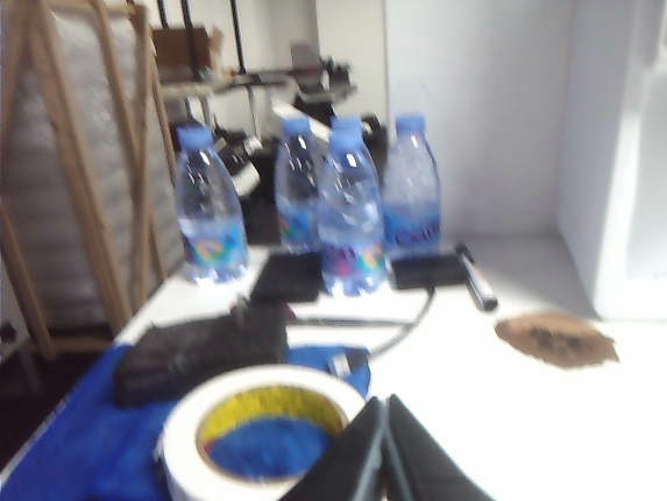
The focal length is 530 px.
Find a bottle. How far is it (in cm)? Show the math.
Position in the image: (207, 206)
Opposite edges: (193, 125), (222, 281)
Apparent size = sqrt((222 - 193)**2 + (281 - 125)**2) = 159 px
True size ~ 16.6 cm
Depth = focal length * true size / apparent size = 530 * 16.6 / 159 = 55.3 cm
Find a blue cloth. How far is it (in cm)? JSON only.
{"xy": [86, 494], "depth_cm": 29.5}
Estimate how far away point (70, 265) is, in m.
1.620
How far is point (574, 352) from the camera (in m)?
0.426
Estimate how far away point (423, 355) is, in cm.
43.6
